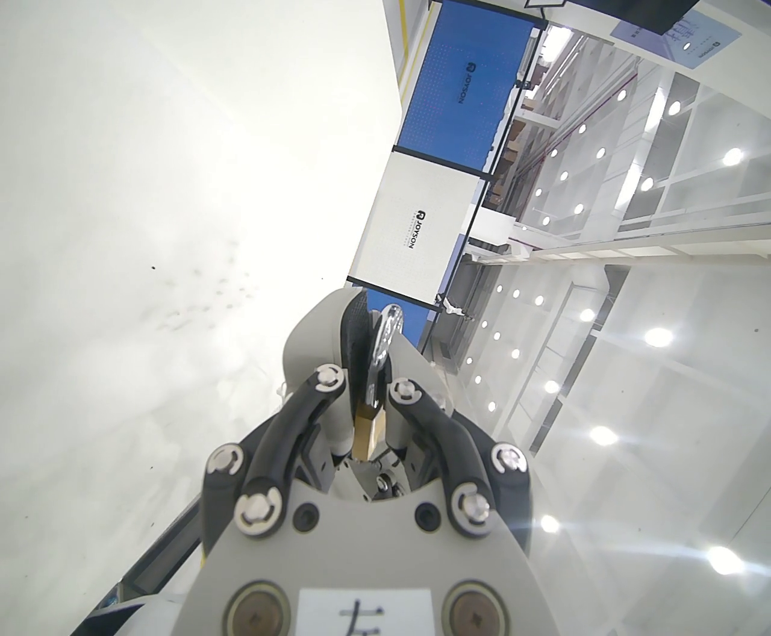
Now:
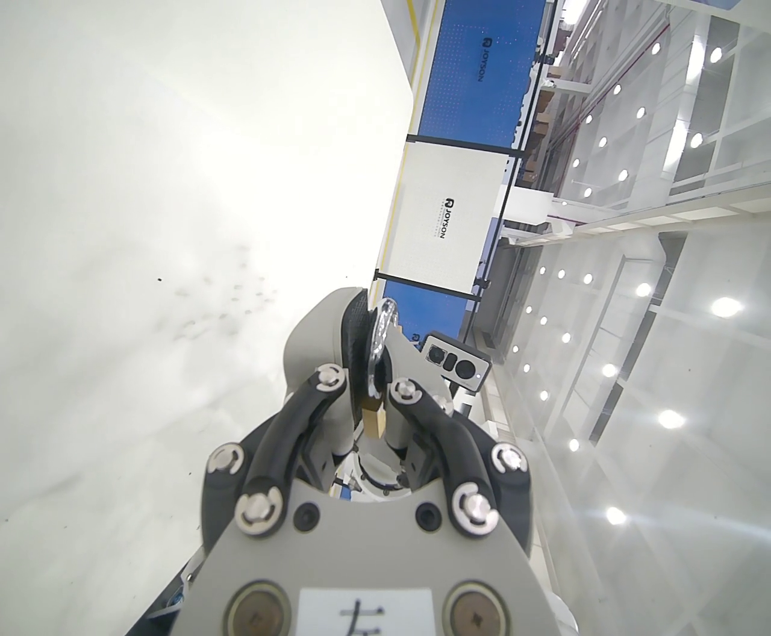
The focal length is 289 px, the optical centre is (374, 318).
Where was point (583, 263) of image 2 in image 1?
[537, 285]
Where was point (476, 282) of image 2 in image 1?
[438, 293]
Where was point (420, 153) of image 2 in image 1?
[397, 164]
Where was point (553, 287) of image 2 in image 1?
[508, 305]
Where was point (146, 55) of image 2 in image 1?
[173, 46]
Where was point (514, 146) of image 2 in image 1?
[485, 169]
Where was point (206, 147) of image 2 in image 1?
[214, 142]
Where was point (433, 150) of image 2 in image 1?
[410, 163]
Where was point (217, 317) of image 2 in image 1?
[201, 309]
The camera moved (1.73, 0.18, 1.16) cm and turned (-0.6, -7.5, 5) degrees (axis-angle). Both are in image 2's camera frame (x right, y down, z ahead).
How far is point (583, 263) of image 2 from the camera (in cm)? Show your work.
Same point in image 1: (537, 285)
Lens distortion: small
With the camera's turn undone = (537, 285) rotated by (0.6, 7.5, -5) degrees = (587, 262)
Shift in x = 587 − 583 = 4 px, too small to triangulate
Depth by eye ≈ 617.2 cm
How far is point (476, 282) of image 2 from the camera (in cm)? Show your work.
Same point in image 1: (438, 293)
Lens distortion: small
With the camera's turn undone = (438, 293) rotated by (0.6, 7.5, -5) degrees = (476, 282)
Shift in x = 476 − 476 = 0 px, too small to triangulate
Depth by eye ≈ 308.5 cm
